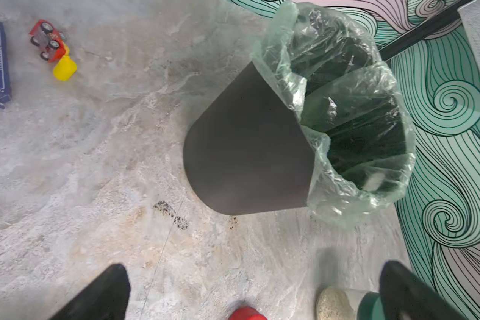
jaw alignment to the jar near x=351, y=316 - Right by 155 millimeters / down by 348 millimeters.
forward reach from the fingertips to the jar near x=351, y=316 - 172 millimeters.
the small toy car near x=47, y=38 left-right offset from the gripper axis - Left by 262 millimeters.
forward reach from the fingertips to the small toy car near x=47, y=38 - 274 millimeters.
